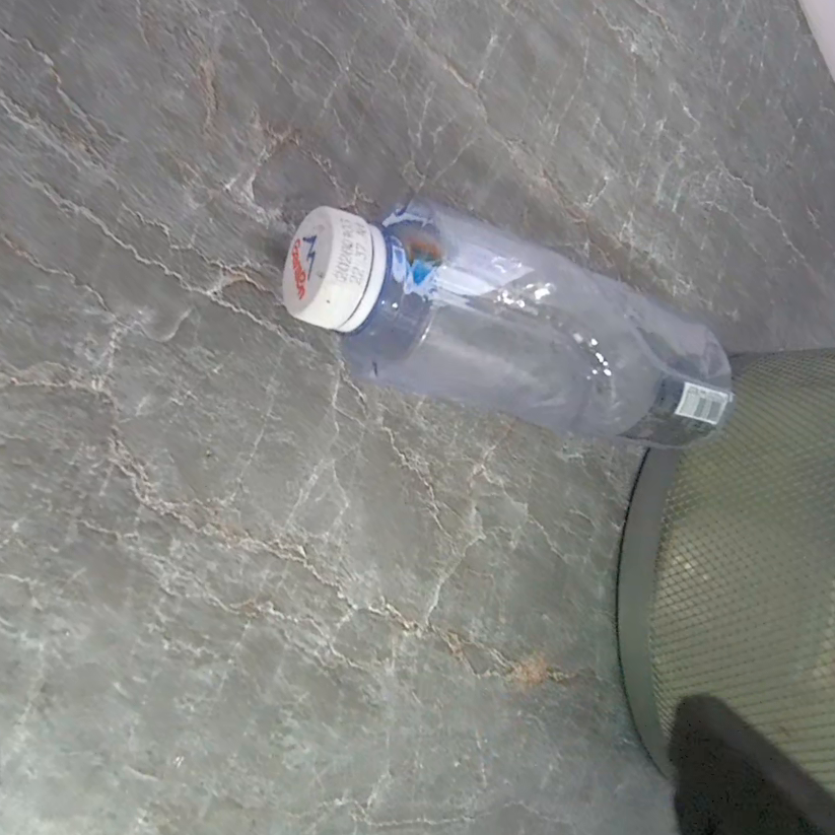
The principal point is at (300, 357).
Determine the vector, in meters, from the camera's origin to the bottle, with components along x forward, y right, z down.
(0.198, 0.042, -0.012)
